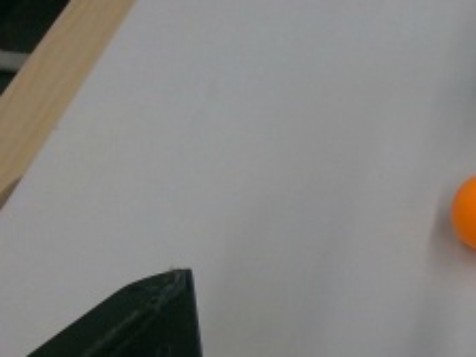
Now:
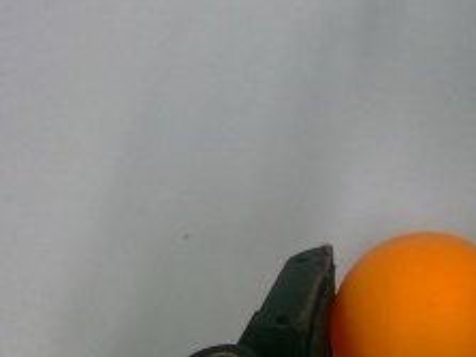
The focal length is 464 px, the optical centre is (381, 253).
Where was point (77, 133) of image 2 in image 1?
[328, 126]
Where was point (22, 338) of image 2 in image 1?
[307, 212]
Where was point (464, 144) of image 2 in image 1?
out of view
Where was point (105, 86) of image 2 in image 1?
[341, 104]
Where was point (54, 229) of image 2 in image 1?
[319, 168]
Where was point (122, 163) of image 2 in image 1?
[350, 141]
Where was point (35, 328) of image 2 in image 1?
[312, 208]
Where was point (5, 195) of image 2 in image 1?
[296, 152]
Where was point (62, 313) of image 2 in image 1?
[324, 203]
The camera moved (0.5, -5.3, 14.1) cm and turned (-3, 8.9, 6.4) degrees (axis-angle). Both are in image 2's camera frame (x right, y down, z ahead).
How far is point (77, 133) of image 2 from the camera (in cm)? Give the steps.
In image 1: (328, 126)
Lens distortion: small
With the camera's turn undone = (328, 126) rotated by (3, -8.9, -6.4) degrees = (236, 106)
Disparity in x = 236 - 77 = 159 px
Pixels from centre = 236 - 381 = -145 px
Depth = (focal length × move right - pixels from centre × move ahead) / disparity = (464 × 0.5 - (-145) × 14.1) / 159 = (232 - (-2044.5)) / 159 = 2276.5 / 159 = 14.3 cm
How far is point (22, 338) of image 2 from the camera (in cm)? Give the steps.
In image 1: (307, 212)
Lens distortion: too large to triangulate
Depth by eye ≈ 11.9 cm
